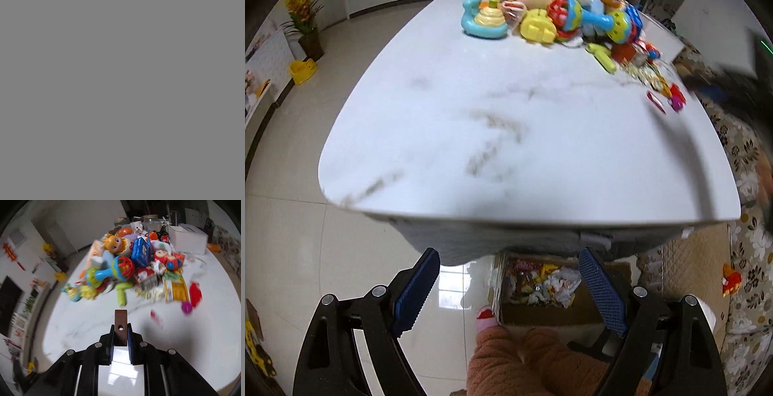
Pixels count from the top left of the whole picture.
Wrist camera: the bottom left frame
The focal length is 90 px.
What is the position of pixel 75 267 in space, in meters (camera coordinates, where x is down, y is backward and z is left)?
(-1.102, -2.336, 1.367)

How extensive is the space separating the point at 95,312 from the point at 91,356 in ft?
0.719

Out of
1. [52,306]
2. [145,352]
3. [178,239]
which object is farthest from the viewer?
[52,306]

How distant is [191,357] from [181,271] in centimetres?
25.5

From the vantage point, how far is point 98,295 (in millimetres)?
304

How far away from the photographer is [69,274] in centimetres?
224.4

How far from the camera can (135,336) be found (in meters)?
0.091

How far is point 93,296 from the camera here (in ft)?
1.012

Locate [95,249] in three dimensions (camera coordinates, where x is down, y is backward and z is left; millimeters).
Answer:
(-176, -255, 84)

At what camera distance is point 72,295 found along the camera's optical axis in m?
0.304

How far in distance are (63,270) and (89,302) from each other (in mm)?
2844

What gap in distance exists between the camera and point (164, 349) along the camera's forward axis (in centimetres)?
16.4

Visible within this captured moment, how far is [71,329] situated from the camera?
272 mm

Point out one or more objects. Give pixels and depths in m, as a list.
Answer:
- flat brown strip (120, 328): 0.119 m
- green toy (122, 293): 0.262 m
- yellow wrapper (176, 289): 0.206 m
- white marble table (84, 320): 0.270 m

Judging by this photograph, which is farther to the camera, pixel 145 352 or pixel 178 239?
pixel 178 239

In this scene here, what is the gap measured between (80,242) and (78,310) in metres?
3.847

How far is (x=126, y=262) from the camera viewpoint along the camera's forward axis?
20.3cm

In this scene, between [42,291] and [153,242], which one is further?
[42,291]
